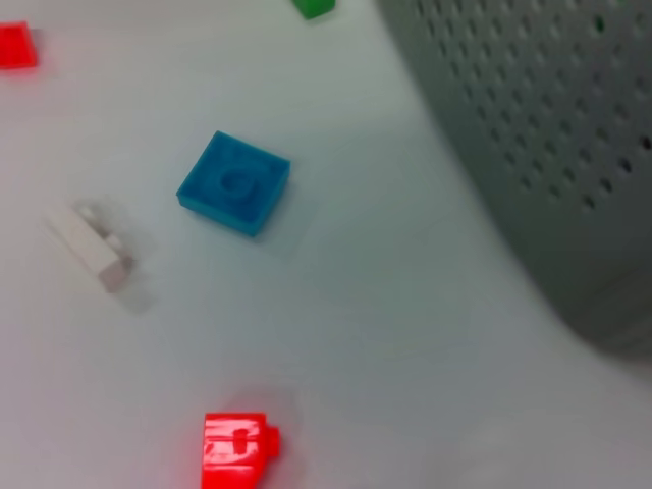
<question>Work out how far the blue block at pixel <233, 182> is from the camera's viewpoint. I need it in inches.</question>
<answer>9.0 in.</answer>
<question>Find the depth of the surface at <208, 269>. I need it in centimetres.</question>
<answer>22.3 cm.</answer>
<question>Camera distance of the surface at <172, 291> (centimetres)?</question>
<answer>21.8 cm.</answer>
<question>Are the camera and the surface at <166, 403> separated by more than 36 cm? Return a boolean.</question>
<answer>False</answer>
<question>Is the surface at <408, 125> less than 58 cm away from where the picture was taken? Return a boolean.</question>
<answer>True</answer>
